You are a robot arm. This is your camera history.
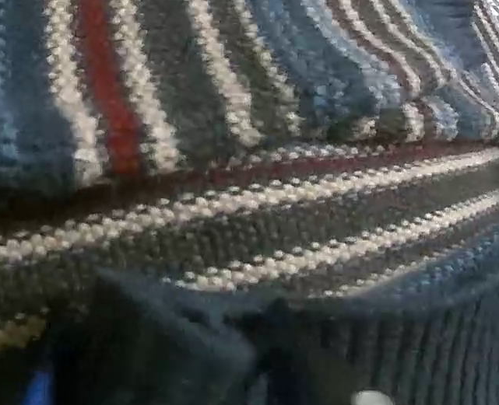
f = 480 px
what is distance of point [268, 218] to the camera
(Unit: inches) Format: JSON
{"answer_in": 6.1}
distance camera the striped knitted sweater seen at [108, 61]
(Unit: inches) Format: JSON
{"answer_in": 5.1}
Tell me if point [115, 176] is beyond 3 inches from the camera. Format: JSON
{"answer": true}
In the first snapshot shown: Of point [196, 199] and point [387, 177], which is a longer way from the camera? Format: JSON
{"answer": "point [387, 177]"}
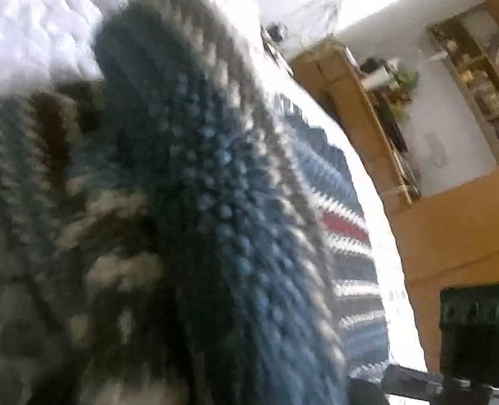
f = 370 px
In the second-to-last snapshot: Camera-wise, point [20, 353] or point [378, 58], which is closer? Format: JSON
{"answer": "point [20, 353]"}
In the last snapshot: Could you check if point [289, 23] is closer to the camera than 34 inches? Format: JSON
{"answer": false}
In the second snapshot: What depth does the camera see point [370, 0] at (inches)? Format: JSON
{"answer_in": 78.2}
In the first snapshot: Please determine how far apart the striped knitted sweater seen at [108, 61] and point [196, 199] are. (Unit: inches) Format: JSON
{"answer_in": 2.0}
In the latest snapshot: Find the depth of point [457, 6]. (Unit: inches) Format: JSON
{"answer_in": 81.5}
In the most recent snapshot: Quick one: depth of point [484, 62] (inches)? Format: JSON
{"answer_in": 78.4}
